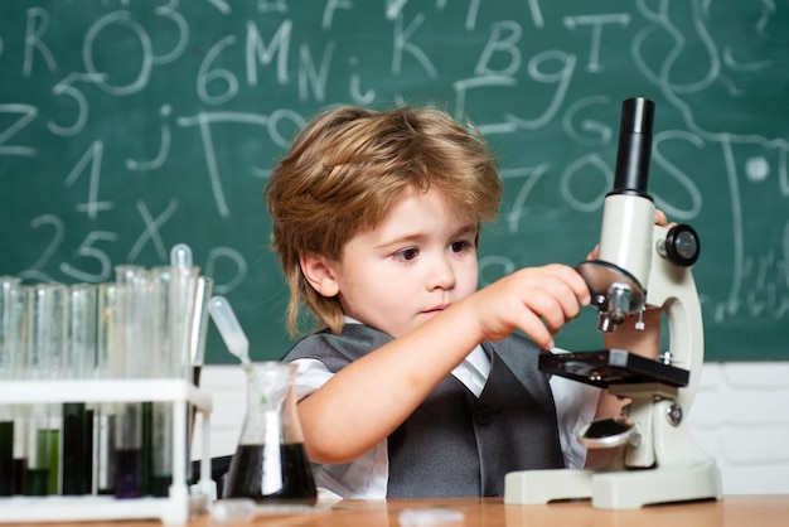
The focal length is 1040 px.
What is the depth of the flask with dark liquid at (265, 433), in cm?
91.4
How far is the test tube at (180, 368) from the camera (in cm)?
88.5
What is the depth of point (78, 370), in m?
0.877
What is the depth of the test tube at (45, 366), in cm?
90.0
